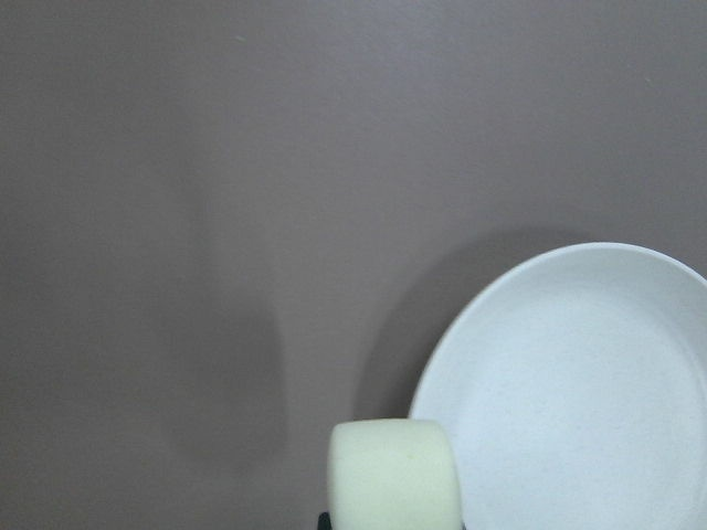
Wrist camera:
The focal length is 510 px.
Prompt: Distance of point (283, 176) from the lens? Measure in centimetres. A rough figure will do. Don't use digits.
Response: Twenty-three centimetres

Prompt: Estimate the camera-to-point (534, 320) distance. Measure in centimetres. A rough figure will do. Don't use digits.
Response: Twenty-five centimetres

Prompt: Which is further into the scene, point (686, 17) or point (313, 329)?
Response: Point (686, 17)

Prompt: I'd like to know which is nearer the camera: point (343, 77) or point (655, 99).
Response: Point (343, 77)

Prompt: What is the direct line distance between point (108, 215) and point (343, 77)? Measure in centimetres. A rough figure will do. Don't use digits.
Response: Twelve centimetres

